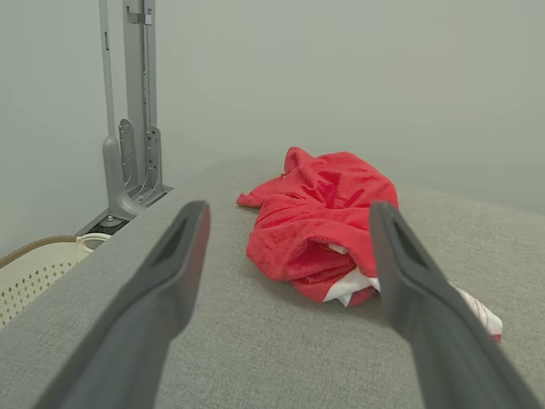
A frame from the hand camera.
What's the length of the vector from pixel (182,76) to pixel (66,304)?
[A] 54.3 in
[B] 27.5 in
B

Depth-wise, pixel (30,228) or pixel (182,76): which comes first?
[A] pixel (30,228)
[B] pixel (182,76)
A

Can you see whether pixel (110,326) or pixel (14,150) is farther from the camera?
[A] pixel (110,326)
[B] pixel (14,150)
B

